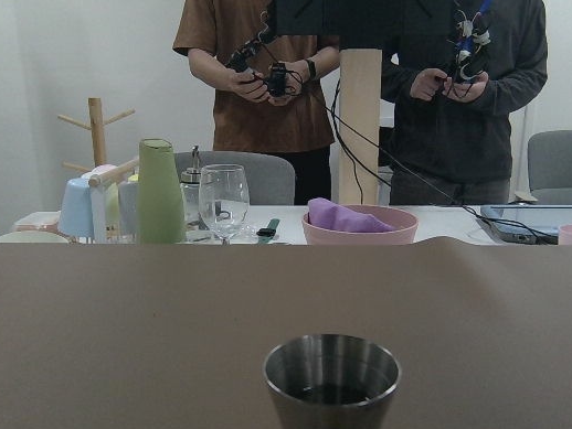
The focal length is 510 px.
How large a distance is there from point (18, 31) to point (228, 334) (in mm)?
2528

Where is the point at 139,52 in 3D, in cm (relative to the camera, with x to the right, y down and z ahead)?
(-69.3, -77.0, 249.3)

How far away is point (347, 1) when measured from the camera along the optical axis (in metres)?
1.185

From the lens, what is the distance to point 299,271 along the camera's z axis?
59.4 centimetres

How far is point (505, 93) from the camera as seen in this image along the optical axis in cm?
143.4

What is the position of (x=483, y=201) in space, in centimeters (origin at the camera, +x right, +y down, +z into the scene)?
(62.5, -4.2, 161.2)

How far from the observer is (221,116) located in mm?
1658

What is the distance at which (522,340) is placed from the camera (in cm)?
42.7

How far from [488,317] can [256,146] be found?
48.58 inches

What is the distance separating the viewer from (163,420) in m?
0.333

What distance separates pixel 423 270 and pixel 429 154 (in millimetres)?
1049

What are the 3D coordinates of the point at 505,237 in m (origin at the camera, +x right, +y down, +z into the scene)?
(0.456, 0.048, 1.052)

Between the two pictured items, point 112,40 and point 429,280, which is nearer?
point 429,280

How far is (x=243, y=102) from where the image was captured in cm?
161.6

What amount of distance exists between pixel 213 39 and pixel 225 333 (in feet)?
4.427

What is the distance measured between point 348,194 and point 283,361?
1117 mm

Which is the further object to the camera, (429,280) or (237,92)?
(237,92)

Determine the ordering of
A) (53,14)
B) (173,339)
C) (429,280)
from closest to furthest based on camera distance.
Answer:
(173,339) < (429,280) < (53,14)

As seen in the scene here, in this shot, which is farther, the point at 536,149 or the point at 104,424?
the point at 536,149

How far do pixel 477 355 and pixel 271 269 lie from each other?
267 millimetres

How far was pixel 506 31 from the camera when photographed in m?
1.454

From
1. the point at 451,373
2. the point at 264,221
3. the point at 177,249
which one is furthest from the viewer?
the point at 264,221

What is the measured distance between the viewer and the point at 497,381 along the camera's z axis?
14.51 inches
